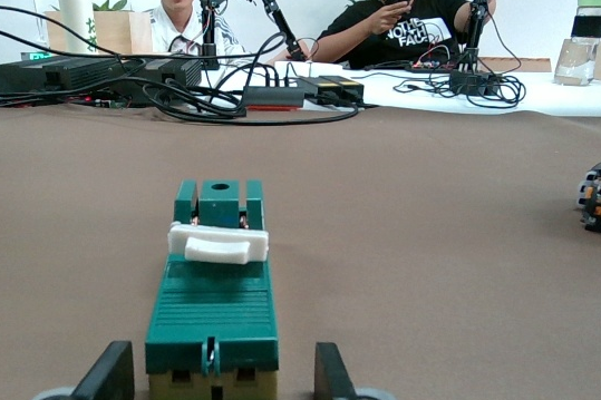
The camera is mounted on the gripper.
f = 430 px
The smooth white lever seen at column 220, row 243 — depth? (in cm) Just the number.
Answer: 16.5
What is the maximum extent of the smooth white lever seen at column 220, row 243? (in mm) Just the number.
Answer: 39
